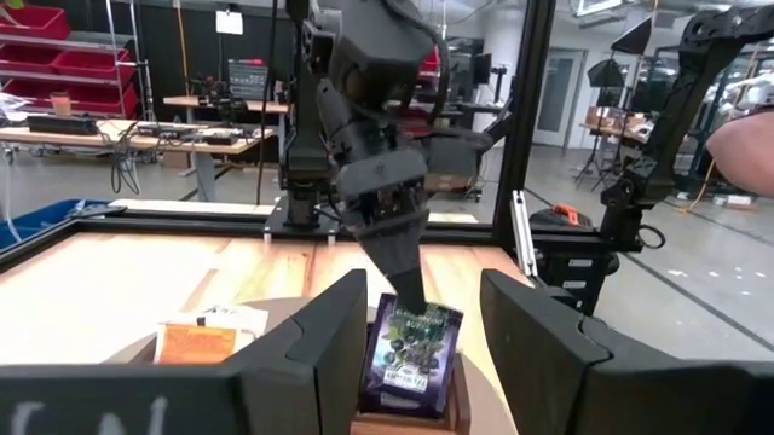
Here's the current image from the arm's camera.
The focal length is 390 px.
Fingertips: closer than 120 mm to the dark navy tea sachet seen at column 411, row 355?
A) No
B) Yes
A

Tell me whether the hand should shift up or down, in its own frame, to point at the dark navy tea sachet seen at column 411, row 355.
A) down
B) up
A

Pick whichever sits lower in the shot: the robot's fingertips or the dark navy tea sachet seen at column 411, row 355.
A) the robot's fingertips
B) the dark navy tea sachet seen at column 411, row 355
B

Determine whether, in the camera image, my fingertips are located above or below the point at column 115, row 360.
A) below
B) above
B

